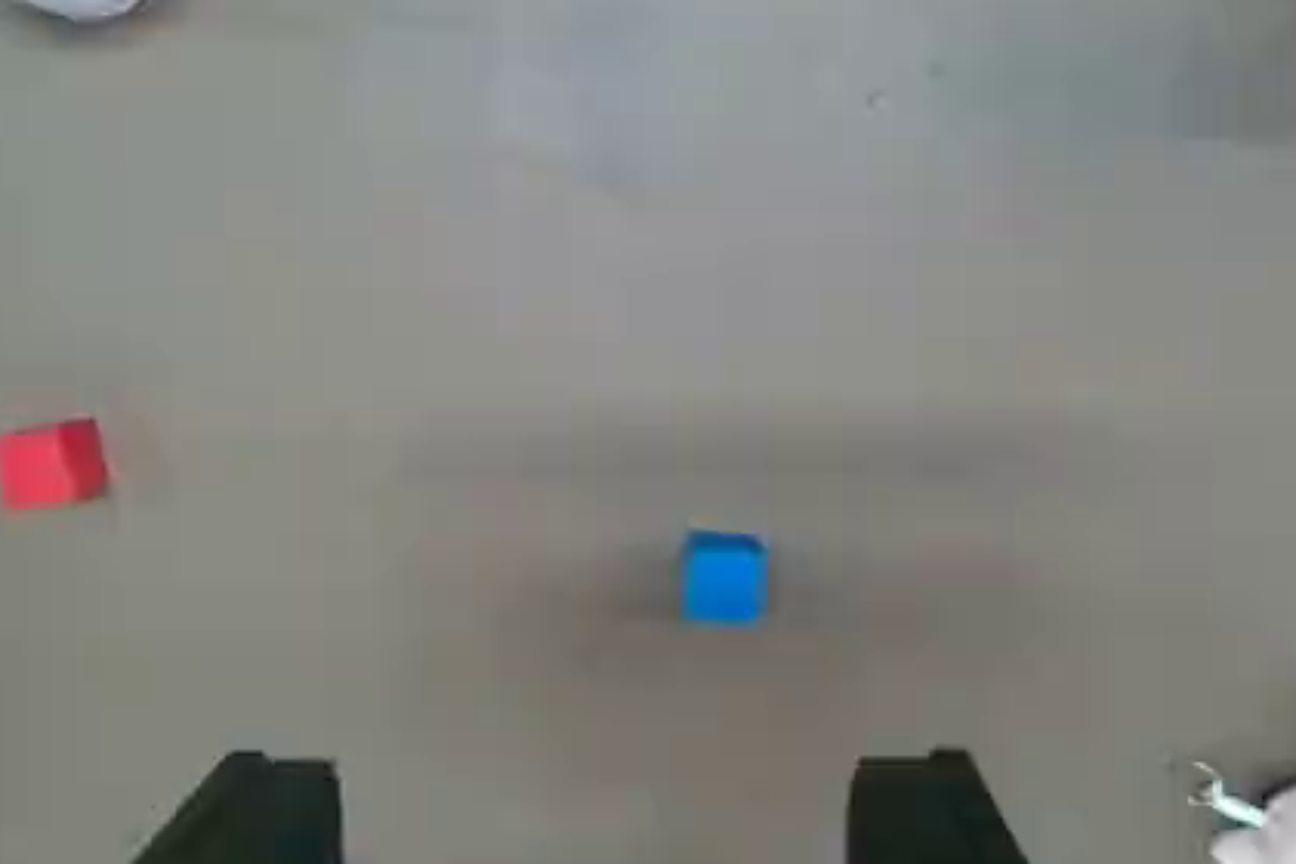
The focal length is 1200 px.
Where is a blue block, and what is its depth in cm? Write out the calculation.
Pixel: (723, 581)
Edge pixels: (680, 578), (769, 578)
Apparent size = 769 − 680 = 89 px
Real size ≈ 4.2 cm
Depth = focal length × real size ÷ apparent size = 1200 × 4.2 ÷ 89 = 56.6 cm
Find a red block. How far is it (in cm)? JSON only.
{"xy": [47, 461], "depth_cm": 56.0}
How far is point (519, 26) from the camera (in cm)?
55.8
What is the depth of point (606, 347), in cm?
58.1
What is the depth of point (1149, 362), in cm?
57.7
